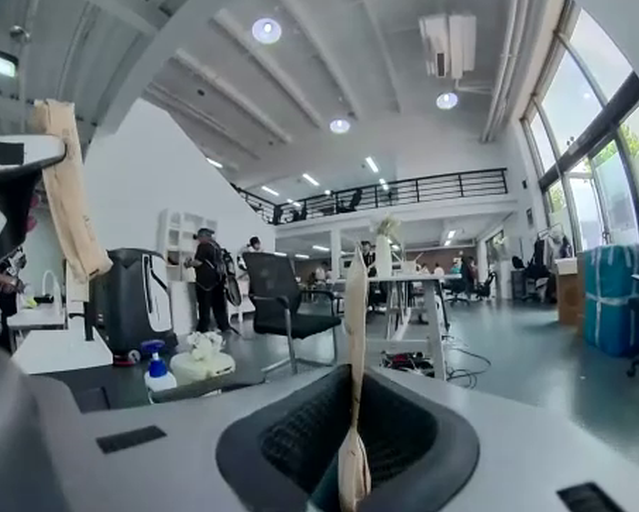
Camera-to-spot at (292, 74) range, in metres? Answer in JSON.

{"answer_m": 4.55}

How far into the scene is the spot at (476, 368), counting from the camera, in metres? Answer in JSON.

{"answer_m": 1.16}

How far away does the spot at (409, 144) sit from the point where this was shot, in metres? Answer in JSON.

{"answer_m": 5.27}

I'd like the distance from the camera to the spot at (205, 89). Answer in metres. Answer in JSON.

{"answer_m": 4.68}

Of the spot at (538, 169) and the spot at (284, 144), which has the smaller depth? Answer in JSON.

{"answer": "spot at (538, 169)"}

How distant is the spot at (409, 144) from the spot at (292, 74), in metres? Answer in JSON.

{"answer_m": 3.63}

